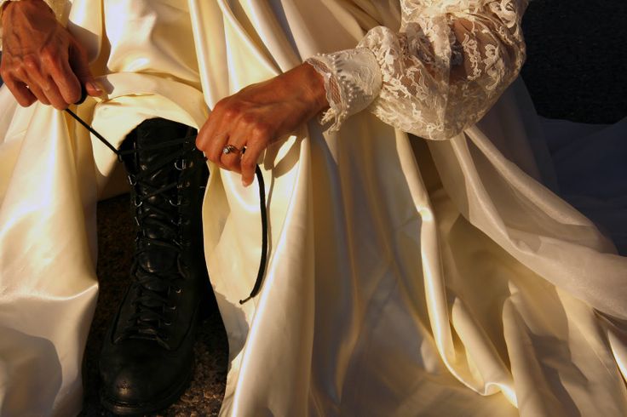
The true width of the lace cuff at column 348, row 82 is 0.09m.
